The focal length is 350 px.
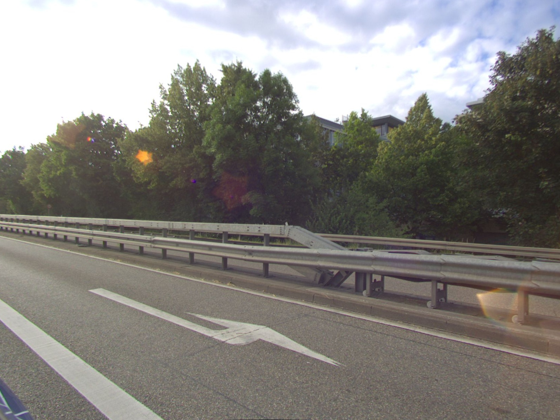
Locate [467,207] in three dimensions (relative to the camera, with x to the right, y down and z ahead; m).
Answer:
(12.16, -0.15, 23.06)

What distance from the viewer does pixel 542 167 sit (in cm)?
1422

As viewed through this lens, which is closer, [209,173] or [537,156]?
[537,156]

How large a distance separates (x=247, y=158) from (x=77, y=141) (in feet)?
98.7

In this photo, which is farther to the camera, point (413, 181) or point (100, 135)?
point (100, 135)

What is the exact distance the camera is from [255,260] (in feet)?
22.9

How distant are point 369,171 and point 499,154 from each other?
17.7 metres

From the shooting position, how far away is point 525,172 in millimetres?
14785

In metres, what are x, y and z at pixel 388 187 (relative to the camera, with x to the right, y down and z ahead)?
(8.30, -1.66, 26.97)

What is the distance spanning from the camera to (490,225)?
32.6 m

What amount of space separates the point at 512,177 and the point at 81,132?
44577 mm

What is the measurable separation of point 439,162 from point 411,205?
10.7 ft

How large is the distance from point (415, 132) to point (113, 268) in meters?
24.1

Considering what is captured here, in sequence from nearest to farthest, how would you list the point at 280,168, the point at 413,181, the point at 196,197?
the point at 280,168 < the point at 413,181 < the point at 196,197

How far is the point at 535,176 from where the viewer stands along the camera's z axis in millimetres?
14697

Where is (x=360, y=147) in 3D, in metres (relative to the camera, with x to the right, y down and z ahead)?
(7.73, -5.84, 33.76)

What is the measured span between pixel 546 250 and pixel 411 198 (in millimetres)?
12578

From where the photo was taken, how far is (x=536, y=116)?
541 inches

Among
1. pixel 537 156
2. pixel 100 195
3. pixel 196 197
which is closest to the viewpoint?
pixel 537 156

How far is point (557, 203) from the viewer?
14442mm

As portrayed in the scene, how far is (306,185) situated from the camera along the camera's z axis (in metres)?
25.6

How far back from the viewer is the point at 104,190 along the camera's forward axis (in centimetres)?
3880

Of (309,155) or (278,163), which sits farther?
(309,155)
